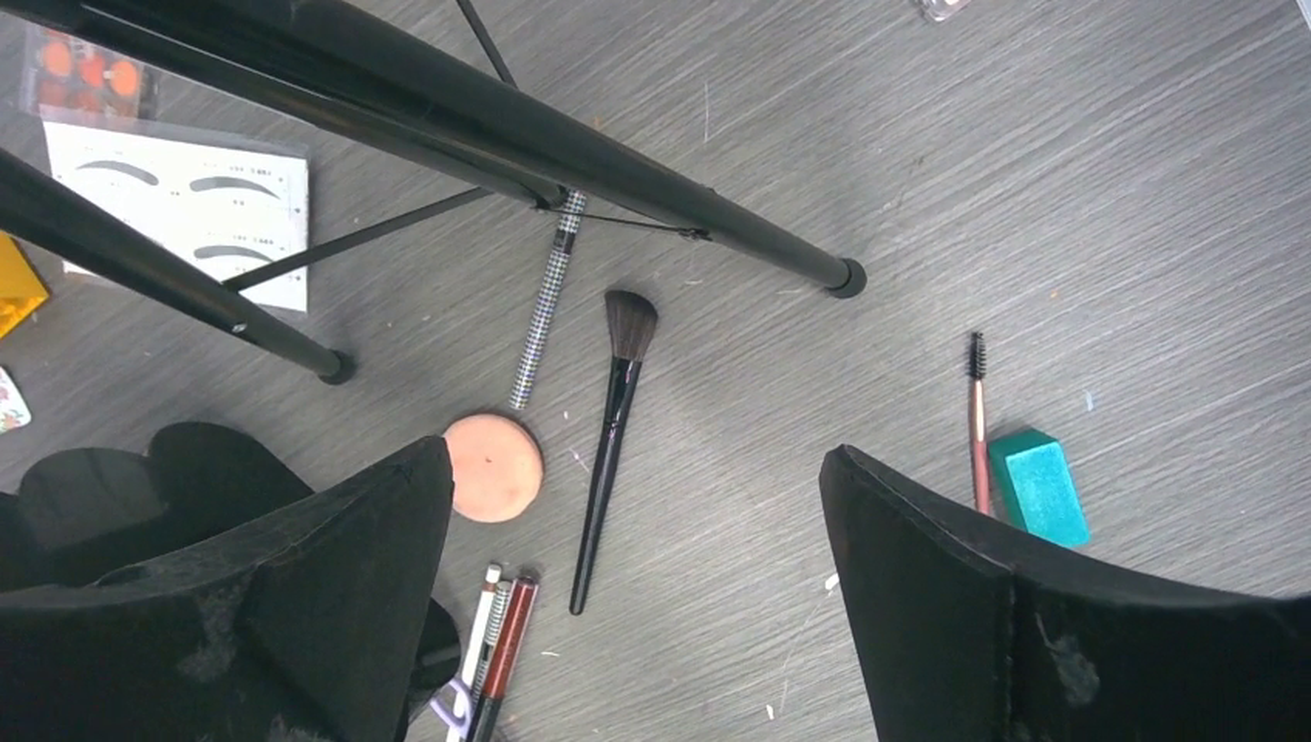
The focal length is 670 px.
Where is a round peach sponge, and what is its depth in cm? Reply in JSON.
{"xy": [493, 464], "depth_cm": 35.0}
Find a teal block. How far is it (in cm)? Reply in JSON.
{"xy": [1039, 483], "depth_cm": 30.0}
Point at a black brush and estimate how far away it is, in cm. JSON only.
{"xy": [608, 441], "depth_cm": 34.1}
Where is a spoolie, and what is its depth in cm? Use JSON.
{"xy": [977, 418], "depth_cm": 32.1}
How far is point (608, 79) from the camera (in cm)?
32.7
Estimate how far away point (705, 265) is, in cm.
33.2
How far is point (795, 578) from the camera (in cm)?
34.8
